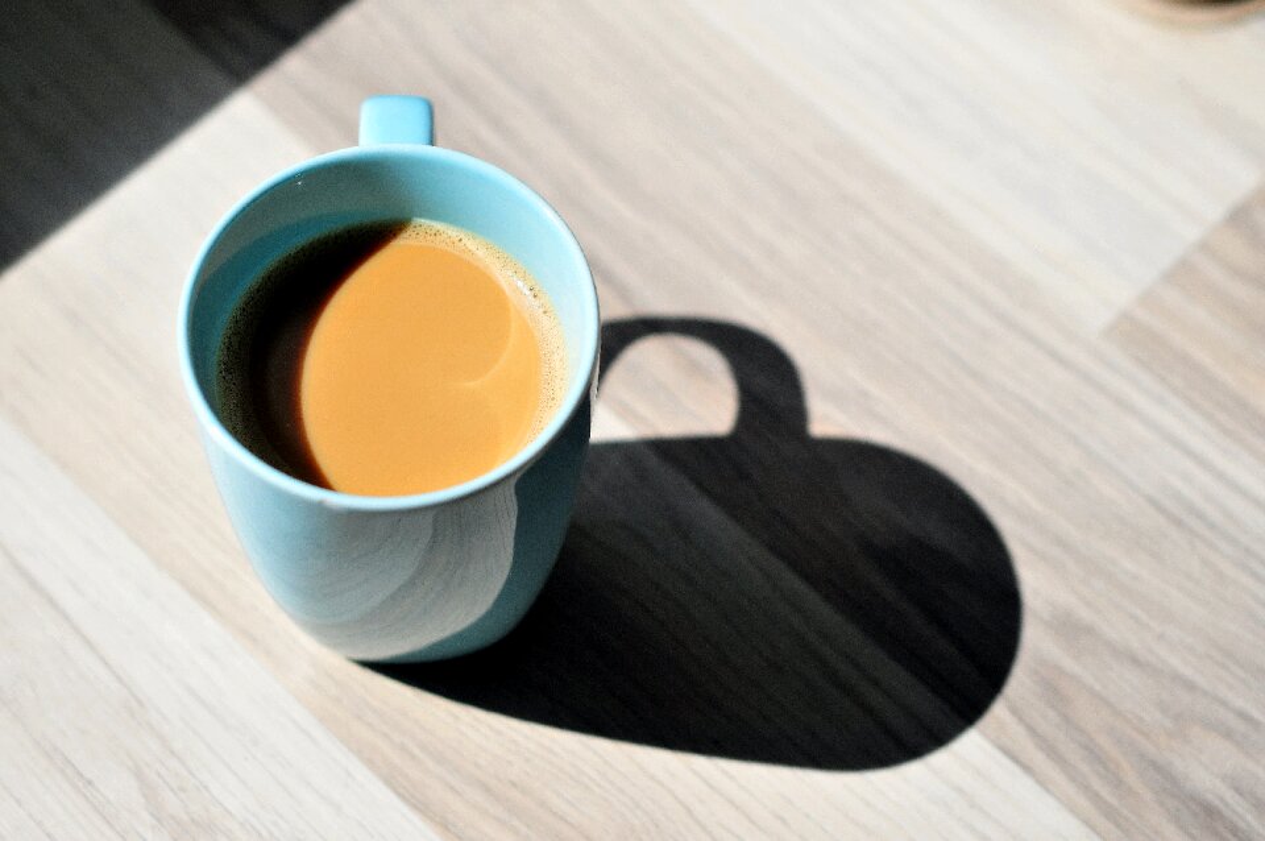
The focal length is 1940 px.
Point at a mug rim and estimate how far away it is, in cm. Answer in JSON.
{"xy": [427, 496], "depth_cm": 37.9}
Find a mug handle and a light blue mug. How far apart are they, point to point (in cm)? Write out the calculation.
Mug handle: pixel (397, 120), depth ~ 42.6 cm
Light blue mug: pixel (421, 535), depth ~ 39.0 cm
Gap across the image ~ 8.9 cm
Depth gap = 42.6 - 39.0 = 3.6 cm
Distance = sqrt(gap across the image**2 + depth gap**2) = sqrt(8.9**2 + 3.6**2) = 9.6 cm
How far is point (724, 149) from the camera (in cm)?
54.9
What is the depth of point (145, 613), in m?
0.467
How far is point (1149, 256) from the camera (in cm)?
54.5
